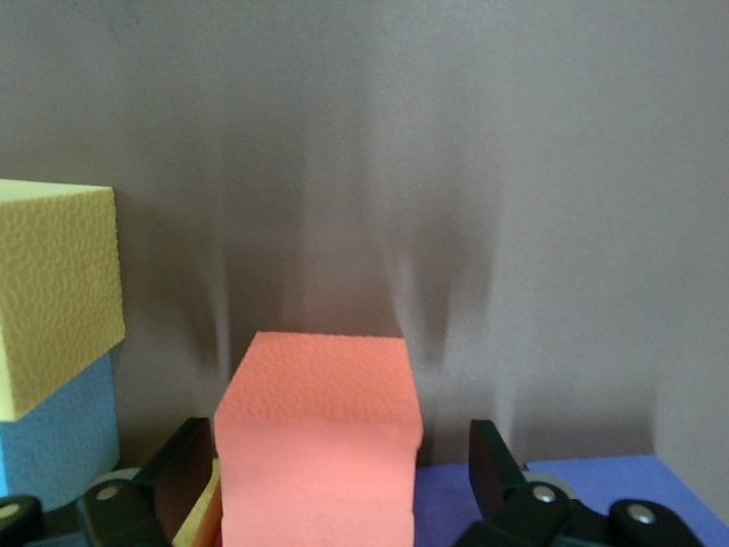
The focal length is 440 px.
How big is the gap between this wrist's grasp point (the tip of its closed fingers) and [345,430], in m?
0.048

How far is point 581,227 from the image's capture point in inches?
6.58

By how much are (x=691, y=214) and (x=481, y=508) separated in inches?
5.26

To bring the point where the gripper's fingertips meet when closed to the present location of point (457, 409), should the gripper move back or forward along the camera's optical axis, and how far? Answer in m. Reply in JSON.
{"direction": "forward", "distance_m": 0.023}

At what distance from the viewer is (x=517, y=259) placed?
0.170 meters

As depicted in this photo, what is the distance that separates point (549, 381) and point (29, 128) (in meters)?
0.220

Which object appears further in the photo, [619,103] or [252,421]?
[619,103]

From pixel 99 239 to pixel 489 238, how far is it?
0.141 m

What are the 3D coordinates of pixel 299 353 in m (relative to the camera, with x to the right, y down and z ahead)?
(-0.025, 0.027, 0.158)

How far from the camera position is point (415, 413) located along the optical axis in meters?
0.127

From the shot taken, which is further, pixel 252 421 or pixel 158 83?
pixel 158 83

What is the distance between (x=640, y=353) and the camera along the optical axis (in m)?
0.182

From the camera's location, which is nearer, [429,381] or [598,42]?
[598,42]

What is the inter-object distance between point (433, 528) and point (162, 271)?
0.460 ft

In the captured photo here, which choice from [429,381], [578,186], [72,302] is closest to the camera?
[72,302]

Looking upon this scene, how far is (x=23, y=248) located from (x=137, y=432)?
100 millimetres

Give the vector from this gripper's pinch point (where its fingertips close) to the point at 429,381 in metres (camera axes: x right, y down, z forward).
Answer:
(0.036, -0.020, 0.019)

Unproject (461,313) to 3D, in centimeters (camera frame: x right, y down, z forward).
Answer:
(3.7, 1.4, 17.6)

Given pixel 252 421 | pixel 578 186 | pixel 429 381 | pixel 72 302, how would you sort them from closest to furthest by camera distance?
pixel 252 421 → pixel 72 302 → pixel 578 186 → pixel 429 381

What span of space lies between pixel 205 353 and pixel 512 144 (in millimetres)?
143

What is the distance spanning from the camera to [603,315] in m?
0.177

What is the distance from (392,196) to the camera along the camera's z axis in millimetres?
163

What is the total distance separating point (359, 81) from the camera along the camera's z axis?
0.152 meters

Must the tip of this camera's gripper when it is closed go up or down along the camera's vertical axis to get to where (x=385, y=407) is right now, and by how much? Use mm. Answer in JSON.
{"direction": "up", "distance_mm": 25}

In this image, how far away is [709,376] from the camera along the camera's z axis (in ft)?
0.607

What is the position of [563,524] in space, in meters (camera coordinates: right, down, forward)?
(0.042, 0.054, 0.095)

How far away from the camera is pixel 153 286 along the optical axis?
170mm
